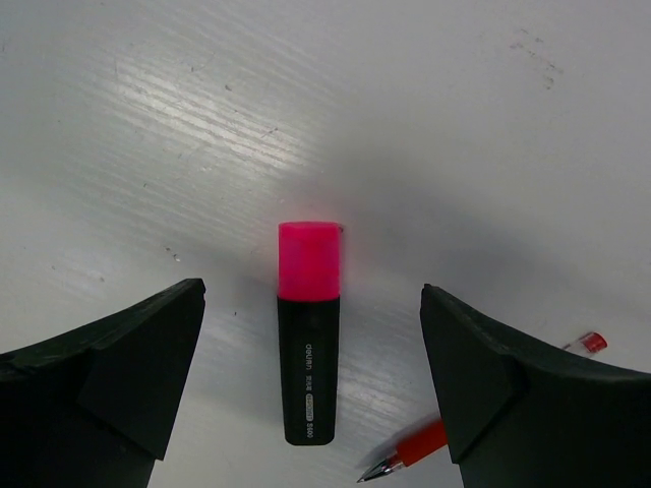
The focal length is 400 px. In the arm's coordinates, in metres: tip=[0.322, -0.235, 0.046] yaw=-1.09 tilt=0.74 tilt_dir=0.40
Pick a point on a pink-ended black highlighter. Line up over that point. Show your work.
Pink-ended black highlighter: at (308, 244)
Going straight down, the gripper lands at: (307, 280)
Gap right in the picture ≈ 0.001 m
Gap up in the picture ≈ 0.015 m
Picture right, in the arm's axes = (cos(yaw), sin(yaw)) = (cos(-1.09), sin(-1.09)) = (0.462, -0.887)
Picture up, in the arm's axes = (-sin(yaw), cos(yaw)) = (0.887, 0.462)
Move = gap right · picture right + gap up · picture up = 0.001 · (0.462, -0.887) + 0.015 · (0.887, 0.462) = (0.014, 0.006) m
Goal = tip + move = (0.322, -0.235) + (0.014, 0.006) = (0.336, -0.229) m
Distance to move = √(0.014² + 0.006²) = 0.015 m
Lined up before the move (within 0.02 m)? 0.015 < 0.02, so yes
